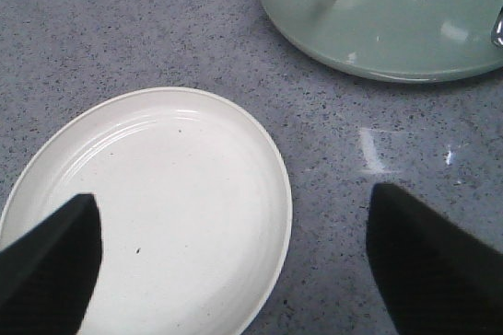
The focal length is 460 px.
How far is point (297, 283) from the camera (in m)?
0.280
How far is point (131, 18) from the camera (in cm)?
44.5
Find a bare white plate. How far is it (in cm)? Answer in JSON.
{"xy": [181, 142], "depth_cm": 34.3}
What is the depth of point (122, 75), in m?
0.404
